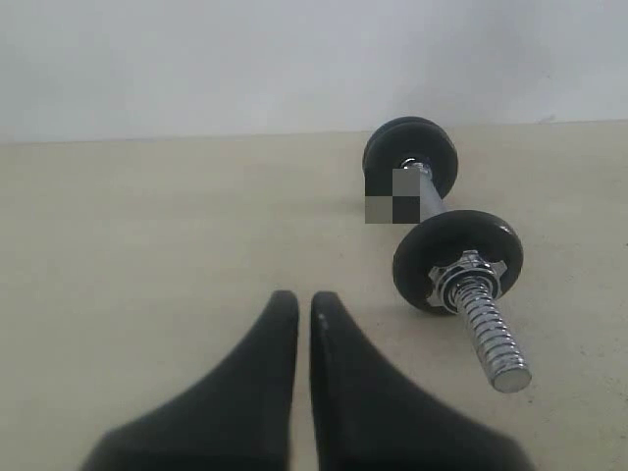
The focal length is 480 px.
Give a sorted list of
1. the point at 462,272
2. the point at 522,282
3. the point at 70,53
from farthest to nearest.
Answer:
the point at 70,53
the point at 522,282
the point at 462,272

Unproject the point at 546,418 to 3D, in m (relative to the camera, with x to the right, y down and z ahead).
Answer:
(0.123, 0.107, 0.256)

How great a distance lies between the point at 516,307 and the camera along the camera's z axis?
0.328 meters

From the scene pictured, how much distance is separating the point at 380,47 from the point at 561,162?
0.221 meters

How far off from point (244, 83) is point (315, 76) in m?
0.077

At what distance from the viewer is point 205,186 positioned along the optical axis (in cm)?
47.2

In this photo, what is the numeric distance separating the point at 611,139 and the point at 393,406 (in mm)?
578

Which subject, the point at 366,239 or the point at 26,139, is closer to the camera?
the point at 366,239

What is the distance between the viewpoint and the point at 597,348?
0.295 m

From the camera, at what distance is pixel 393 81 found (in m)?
0.536

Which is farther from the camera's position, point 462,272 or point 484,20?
point 484,20

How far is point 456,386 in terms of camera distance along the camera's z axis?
0.273 meters

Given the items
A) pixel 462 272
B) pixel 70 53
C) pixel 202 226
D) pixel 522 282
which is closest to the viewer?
pixel 462 272

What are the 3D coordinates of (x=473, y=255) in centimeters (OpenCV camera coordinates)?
(9.3, 2.4, 27.9)

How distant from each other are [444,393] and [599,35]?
45.0cm

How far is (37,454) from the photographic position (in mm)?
247

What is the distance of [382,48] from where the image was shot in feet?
1.689

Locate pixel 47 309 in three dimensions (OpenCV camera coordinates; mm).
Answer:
(-182, 66, 335)

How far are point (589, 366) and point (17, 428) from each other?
12.61 inches

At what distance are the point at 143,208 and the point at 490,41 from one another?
39.4cm

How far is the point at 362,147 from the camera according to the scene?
1.748 ft

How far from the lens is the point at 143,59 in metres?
0.506

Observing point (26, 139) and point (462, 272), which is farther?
point (26, 139)
